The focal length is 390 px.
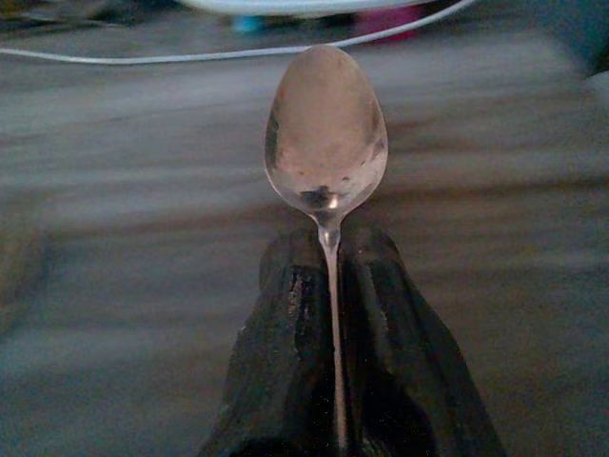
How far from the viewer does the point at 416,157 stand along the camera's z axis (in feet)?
0.476

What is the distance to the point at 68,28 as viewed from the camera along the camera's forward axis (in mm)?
328

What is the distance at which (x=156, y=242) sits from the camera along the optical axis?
0.427 feet

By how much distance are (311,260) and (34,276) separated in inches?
3.98

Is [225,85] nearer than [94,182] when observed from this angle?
No

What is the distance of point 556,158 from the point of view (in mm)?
140

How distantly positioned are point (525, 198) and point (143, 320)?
0.126m

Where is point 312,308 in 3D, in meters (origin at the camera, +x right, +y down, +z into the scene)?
(0.001, 0.015, 0.066)

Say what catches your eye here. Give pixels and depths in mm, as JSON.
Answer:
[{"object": "spoon", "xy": [325, 132], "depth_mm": 125}]

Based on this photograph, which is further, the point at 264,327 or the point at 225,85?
the point at 225,85

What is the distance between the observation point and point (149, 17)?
322mm

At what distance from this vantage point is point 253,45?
0.252 m

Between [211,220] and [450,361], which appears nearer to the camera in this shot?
[450,361]

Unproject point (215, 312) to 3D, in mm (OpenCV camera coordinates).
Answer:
(-25, 25, 107)

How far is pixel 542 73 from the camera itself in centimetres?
18.5

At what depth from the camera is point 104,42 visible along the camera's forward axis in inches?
11.44

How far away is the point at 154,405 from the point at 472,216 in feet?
0.348

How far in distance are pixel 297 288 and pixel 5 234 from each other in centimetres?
13.0
